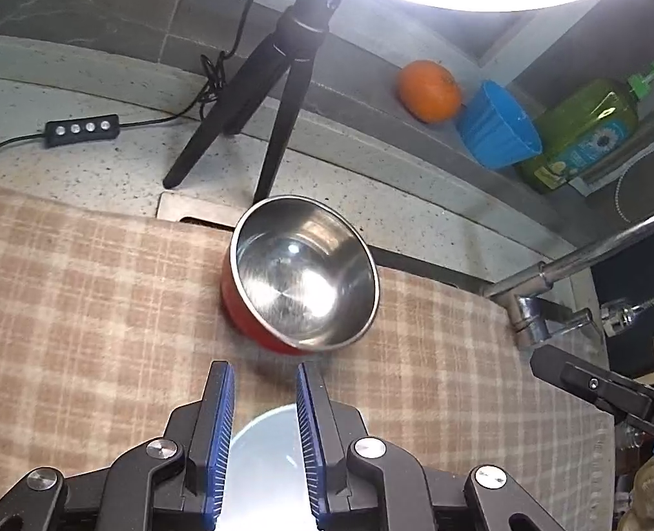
Input: Depth ordering question: point column 418, row 430 in front of point column 17, row 505 relative to the camera?
Output: No.
Input: Which one is farther, camera-wise: point column 500, row 160 or point column 71, row 54?
Output: It would be point column 500, row 160.
Input: If you stretched a string from point column 491, row 352 straight to point column 273, row 142, how long would it be?
Output: It comes to 32 centimeters.
Input: When you look at this picture and think about how far things are from the camera, which would you say is nearer, point column 491, row 352 or point column 273, row 142?
Output: Point column 273, row 142, I think.
Input: What is the distance between the camera and point column 472, row 333?
Output: Around 41 centimeters.
